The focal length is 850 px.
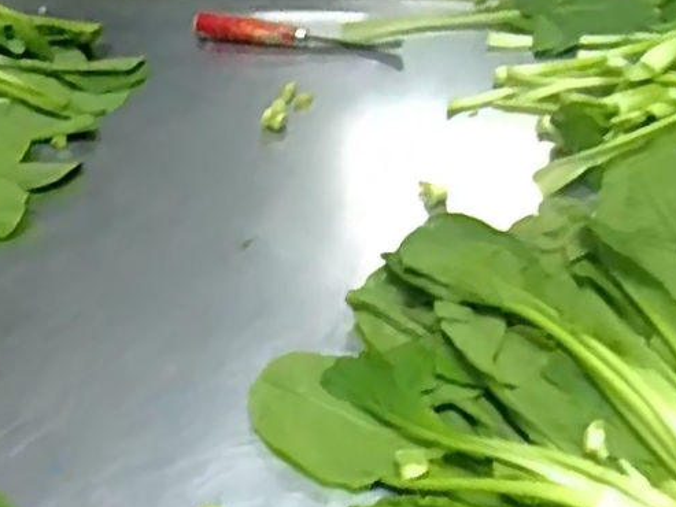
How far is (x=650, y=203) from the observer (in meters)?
0.630

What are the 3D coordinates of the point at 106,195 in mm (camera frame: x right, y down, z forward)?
(-211, -53, 768)

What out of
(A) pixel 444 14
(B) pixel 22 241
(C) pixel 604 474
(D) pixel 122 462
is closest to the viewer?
(C) pixel 604 474

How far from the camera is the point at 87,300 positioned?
2.269ft

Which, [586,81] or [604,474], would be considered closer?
[604,474]

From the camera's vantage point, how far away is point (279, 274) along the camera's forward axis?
2.328ft

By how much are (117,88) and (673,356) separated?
615 millimetres

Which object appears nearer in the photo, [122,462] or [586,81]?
[122,462]

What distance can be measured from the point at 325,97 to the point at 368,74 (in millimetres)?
55

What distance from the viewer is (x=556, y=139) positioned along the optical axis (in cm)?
78.6

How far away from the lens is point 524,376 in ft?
1.826

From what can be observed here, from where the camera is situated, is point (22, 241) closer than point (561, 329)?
No

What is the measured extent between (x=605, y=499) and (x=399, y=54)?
1.797ft

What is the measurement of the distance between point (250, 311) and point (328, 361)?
90 millimetres

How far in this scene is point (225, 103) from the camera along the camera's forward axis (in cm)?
85.1

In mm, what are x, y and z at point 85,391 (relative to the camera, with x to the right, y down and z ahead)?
(-194, 106, 650)

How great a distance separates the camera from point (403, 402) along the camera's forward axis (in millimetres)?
595

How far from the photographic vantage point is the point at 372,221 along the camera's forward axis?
74.0cm

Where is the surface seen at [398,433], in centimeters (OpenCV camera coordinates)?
(4.1, 12.3, 58.4)

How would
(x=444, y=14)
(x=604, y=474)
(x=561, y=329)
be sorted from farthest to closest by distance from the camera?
(x=444, y=14), (x=561, y=329), (x=604, y=474)

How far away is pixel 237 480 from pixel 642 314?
0.301 m

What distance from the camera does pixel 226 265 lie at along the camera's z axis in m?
0.718

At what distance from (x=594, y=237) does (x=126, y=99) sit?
19.81 inches
